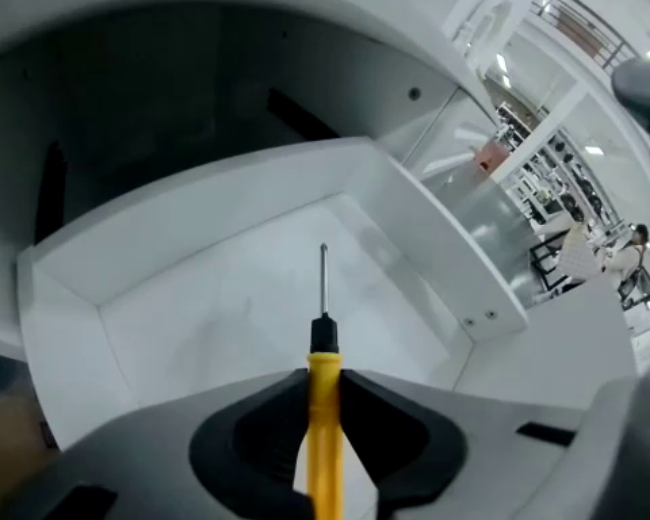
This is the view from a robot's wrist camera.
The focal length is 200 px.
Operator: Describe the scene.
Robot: A gripper with black fingers holds a yellow-handled screwdriver over an open, empty white drawer. The wide-angle view is tilted, with a dark cabinet interior at the upper left. A bright room with furniture, a railing and ceiling lights shows at the upper right.
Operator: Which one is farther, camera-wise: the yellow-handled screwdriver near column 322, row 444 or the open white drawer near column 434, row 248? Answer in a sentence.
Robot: When the yellow-handled screwdriver near column 322, row 444 and the open white drawer near column 434, row 248 are compared by camera distance, the farther is the open white drawer.
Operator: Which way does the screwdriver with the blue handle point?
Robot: The screwdriver's handle is yellow, not blue, and its tip points toward the top of the image.
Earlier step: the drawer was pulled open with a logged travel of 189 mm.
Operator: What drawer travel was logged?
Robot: The logged drawer travel was 189 mm.
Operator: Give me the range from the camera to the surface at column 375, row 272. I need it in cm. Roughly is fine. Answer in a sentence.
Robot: Relative to the camera, the surface at column 375, row 272 sits at a depth of 23 cm.
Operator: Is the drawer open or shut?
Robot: Open
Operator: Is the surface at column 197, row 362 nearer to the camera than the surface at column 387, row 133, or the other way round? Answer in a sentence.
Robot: Of the surface at column 387, row 133 and the surface at column 197, row 362, the camera is closer to the surface at column 197, row 362.
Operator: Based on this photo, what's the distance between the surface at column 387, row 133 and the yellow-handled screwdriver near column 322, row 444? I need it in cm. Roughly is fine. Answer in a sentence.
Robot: Between the surface at column 387, row 133 and the yellow-handled screwdriver near column 322, row 444, the distance is 31 cm.
